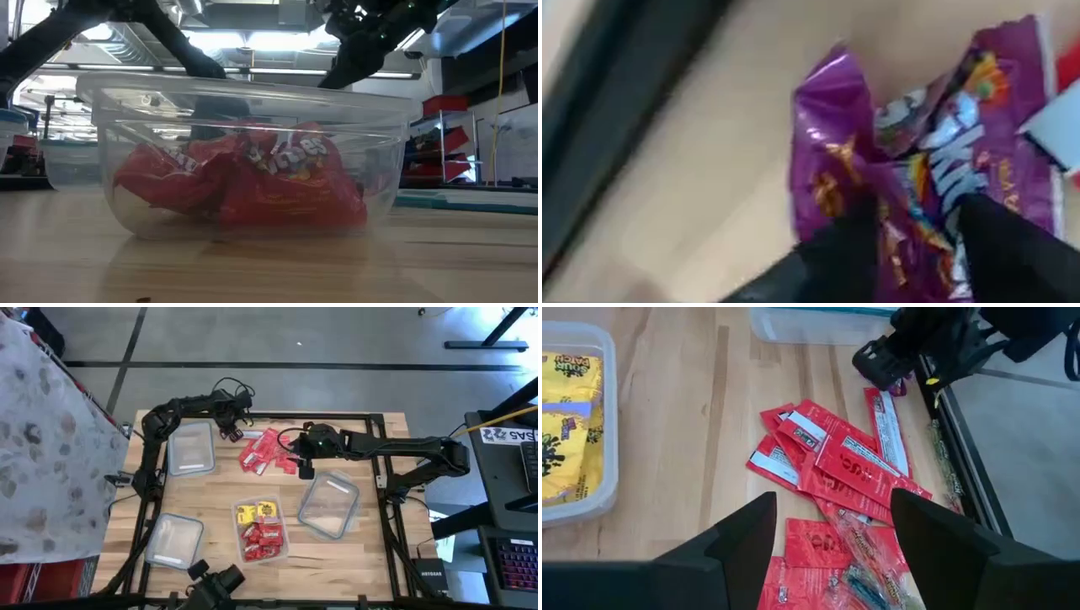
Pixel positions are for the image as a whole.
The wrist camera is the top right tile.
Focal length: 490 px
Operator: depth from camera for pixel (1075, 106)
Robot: Roughly 9.0 centimeters.
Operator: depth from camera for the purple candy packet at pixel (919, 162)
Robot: Roughly 8.9 centimeters.
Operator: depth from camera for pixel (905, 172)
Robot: Roughly 8.9 centimeters.
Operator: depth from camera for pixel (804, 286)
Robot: Roughly 6.6 centimeters.
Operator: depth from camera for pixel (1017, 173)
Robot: Roughly 9.1 centimeters.
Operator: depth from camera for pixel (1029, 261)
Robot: Roughly 6.8 centimeters.
